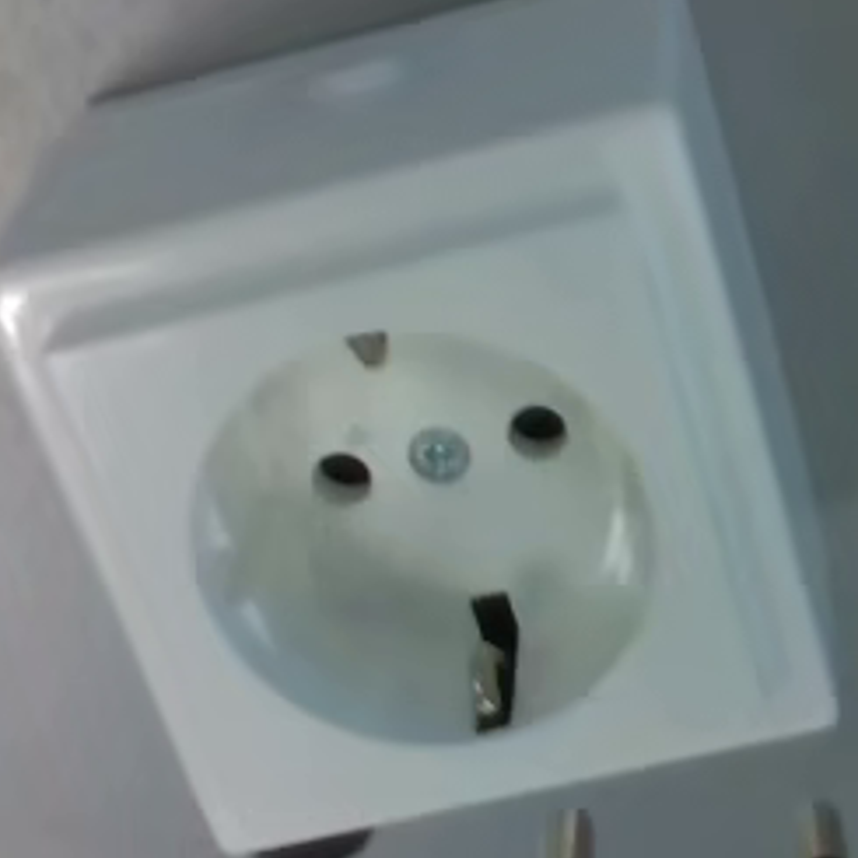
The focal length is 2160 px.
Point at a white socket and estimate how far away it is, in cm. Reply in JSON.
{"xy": [383, 327], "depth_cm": 17.4}
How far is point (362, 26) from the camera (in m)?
0.213
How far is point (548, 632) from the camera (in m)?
0.200
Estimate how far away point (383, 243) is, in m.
0.173
